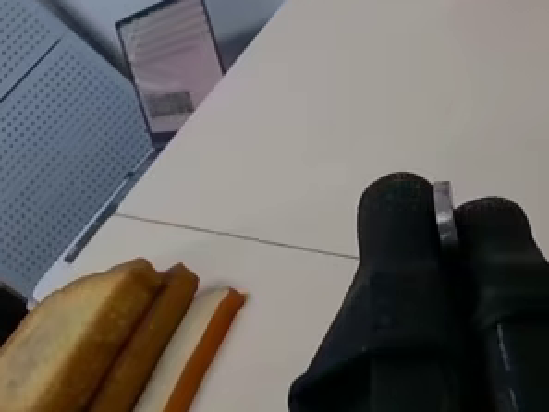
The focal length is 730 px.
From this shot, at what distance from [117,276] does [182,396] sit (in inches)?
3.55

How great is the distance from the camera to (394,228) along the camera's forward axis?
87 mm

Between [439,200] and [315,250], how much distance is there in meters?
0.318

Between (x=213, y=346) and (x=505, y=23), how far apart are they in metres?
0.257

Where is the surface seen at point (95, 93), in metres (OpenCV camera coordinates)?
(-0.367, -0.235, 1.557)

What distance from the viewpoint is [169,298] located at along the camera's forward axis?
0.445 m

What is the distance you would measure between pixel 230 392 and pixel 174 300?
0.085 metres

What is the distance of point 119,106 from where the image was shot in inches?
62.21

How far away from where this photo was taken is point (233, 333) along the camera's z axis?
1.363ft

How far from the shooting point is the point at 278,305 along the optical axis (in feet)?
1.314

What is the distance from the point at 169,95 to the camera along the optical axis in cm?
118.0

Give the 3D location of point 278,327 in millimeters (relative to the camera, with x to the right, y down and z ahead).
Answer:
(3, 64, 385)

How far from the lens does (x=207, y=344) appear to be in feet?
1.355

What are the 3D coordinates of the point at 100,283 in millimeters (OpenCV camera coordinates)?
(-105, 47, 463)

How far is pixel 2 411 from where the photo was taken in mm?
433

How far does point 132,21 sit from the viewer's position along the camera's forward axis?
1187mm

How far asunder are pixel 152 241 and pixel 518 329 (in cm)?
54.5
